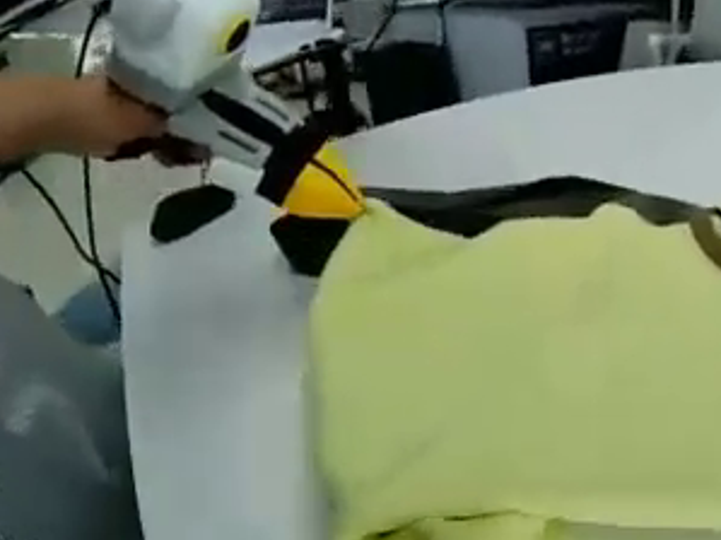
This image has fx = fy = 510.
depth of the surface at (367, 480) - 7.6 inches
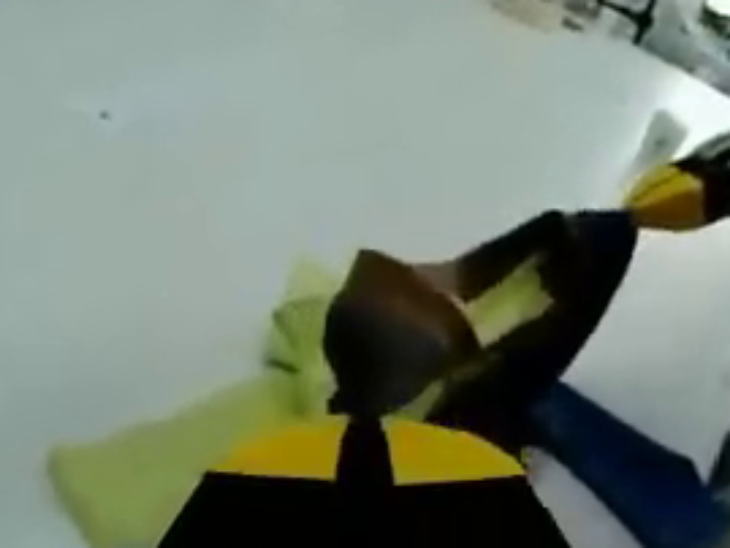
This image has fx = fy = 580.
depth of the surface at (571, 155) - 30.0 inches
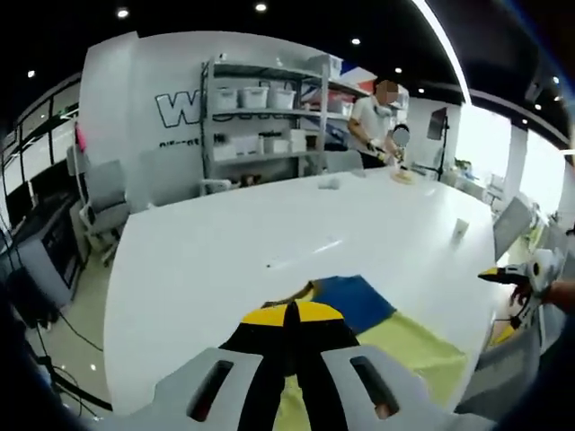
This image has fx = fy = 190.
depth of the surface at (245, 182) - 95.3 inches
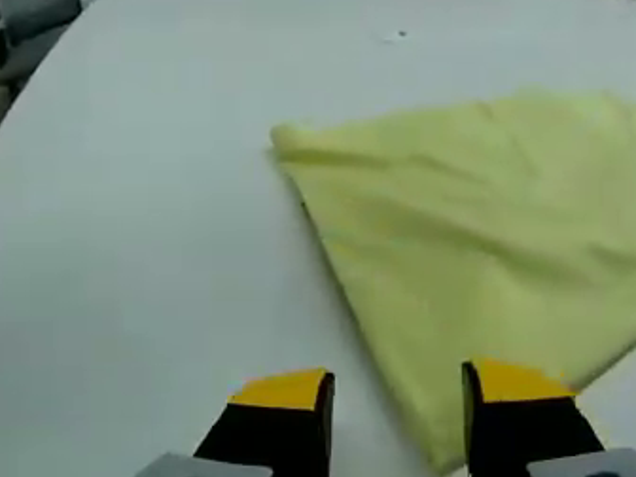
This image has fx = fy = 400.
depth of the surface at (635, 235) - 7.7 inches
